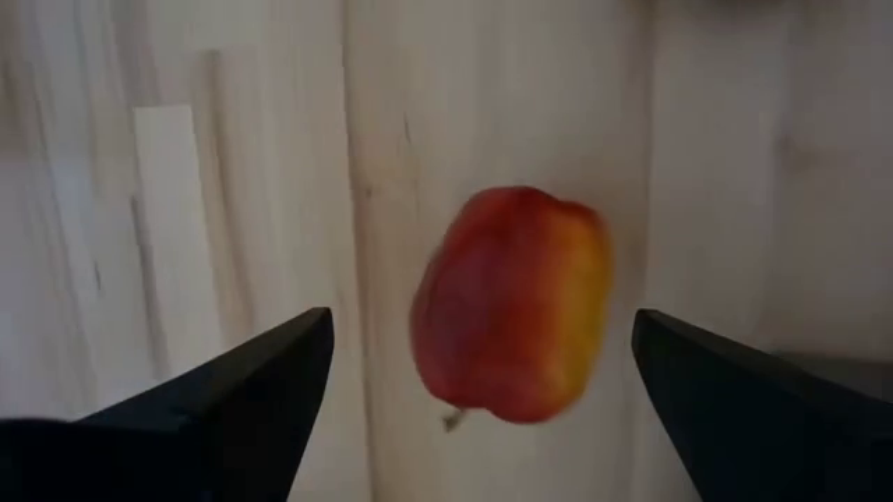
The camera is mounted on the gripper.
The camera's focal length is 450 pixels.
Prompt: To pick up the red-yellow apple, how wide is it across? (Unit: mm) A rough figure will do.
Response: 73 millimeters

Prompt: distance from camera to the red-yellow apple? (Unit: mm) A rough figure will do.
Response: 159 millimeters

